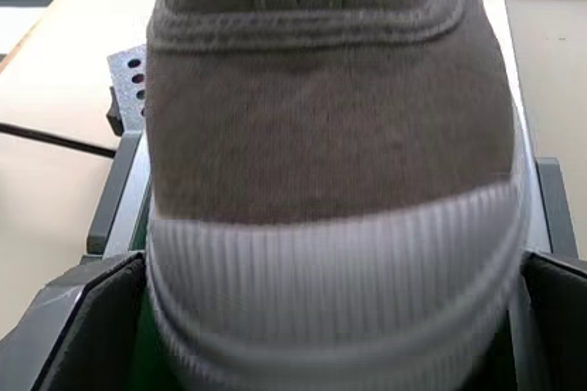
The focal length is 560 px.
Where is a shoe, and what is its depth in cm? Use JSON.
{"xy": [339, 217], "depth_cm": 7.3}
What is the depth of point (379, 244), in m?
0.07
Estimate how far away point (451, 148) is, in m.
0.08
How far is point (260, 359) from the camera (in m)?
0.08
